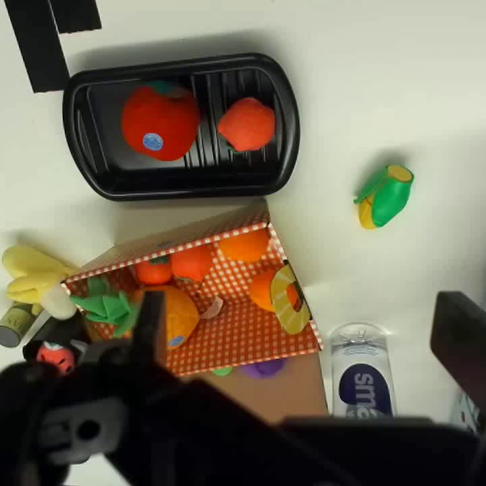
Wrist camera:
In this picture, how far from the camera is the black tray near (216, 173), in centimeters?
57.3cm
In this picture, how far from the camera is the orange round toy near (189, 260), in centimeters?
58.0cm
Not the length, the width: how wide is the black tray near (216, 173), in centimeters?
14.8cm
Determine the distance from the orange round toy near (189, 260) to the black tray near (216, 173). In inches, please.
4.2in
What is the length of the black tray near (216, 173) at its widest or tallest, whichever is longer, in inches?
10.3in
